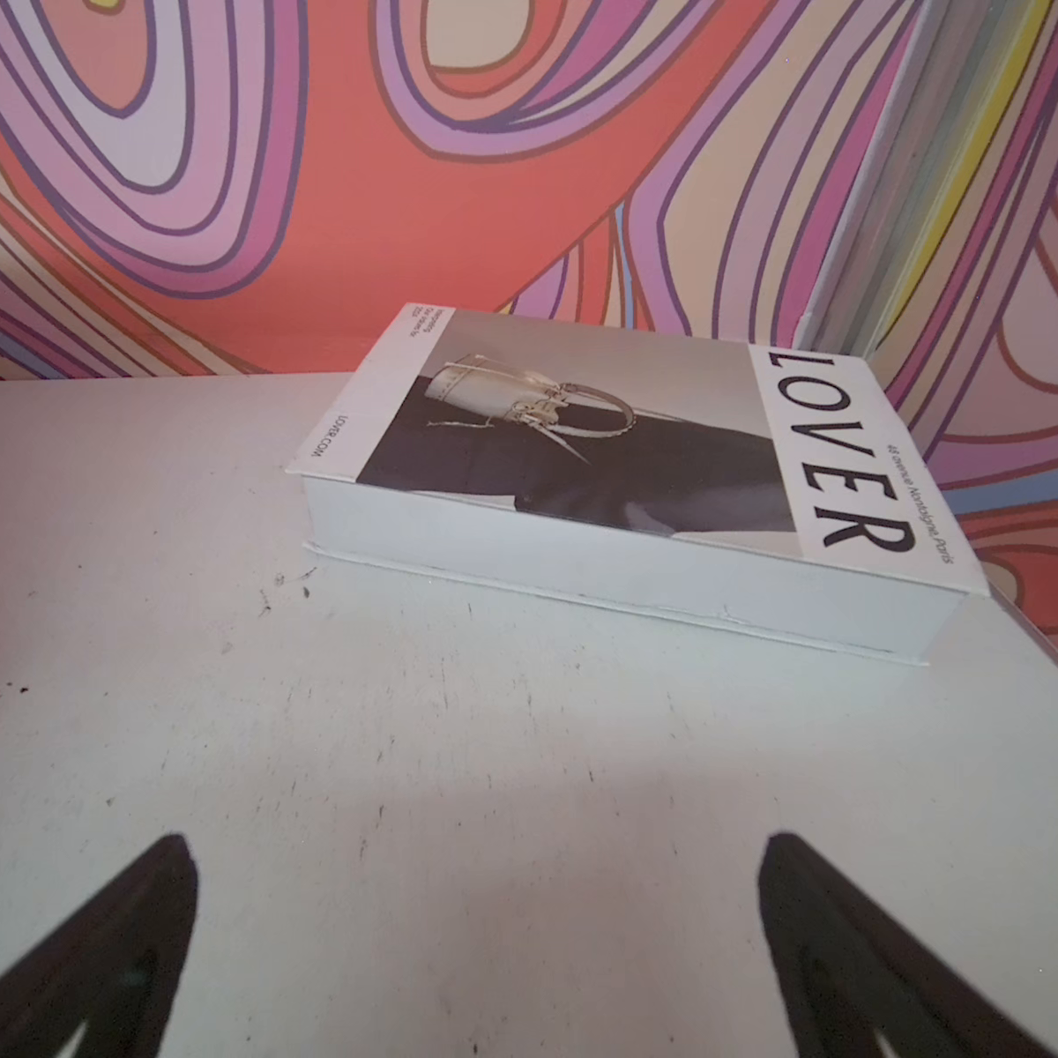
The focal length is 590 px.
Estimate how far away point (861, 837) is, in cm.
18.8
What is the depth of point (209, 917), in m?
0.168
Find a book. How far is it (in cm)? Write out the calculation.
Position in the image: (662, 475)
Endpoints: (324, 414), (957, 522)
Span in the image = √((957 − 324)² + (522 − 414)²) = 642 px
Physical span ≈ 27.4 cm
Depth = focal length × physical span ÷ span in the image = 590 × 27.4 ÷ 642 = 25.2 cm
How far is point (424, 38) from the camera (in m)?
0.328
